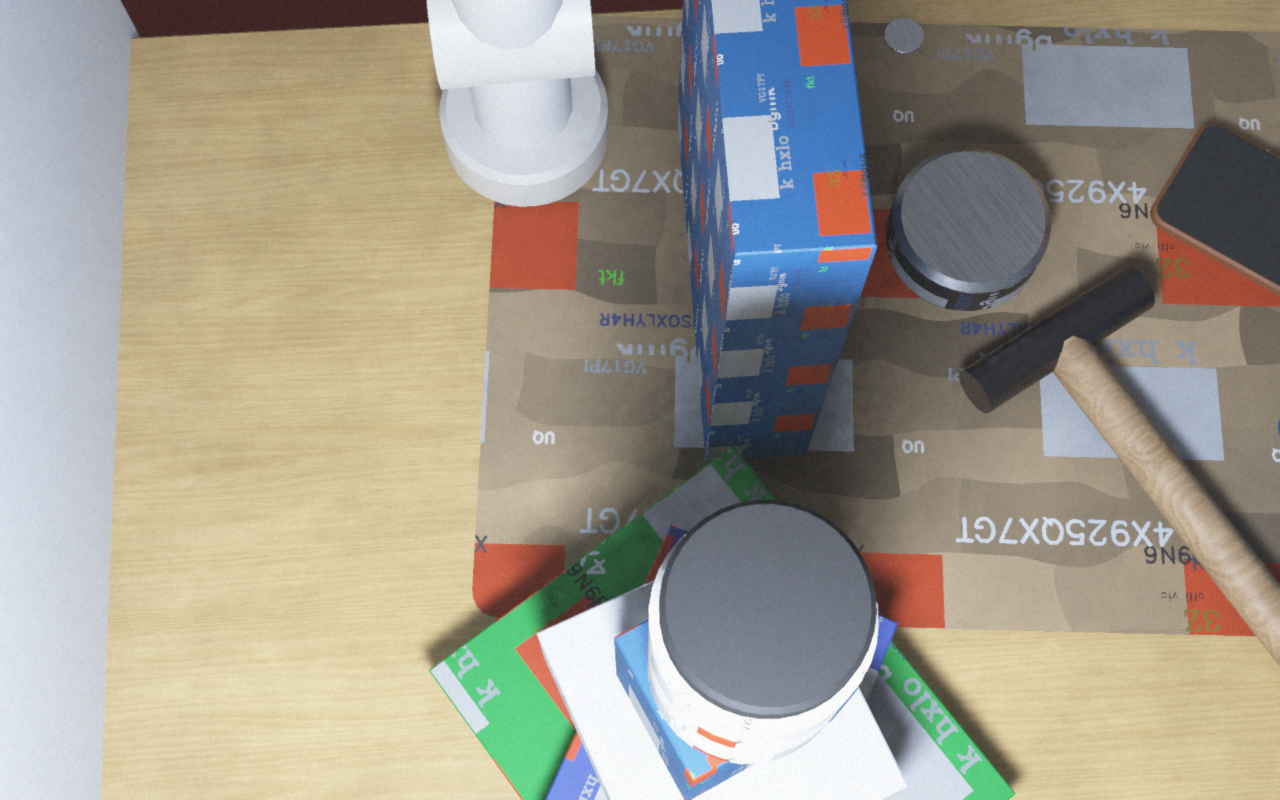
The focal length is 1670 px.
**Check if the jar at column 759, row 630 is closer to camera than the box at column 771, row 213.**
Yes

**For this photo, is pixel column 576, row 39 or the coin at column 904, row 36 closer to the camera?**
pixel column 576, row 39

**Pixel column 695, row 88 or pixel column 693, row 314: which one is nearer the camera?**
pixel column 695, row 88

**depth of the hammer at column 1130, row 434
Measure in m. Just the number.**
0.865

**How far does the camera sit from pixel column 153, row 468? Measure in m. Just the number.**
0.883

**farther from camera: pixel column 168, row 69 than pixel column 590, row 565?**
Yes

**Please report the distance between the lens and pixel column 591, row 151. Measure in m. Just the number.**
0.907

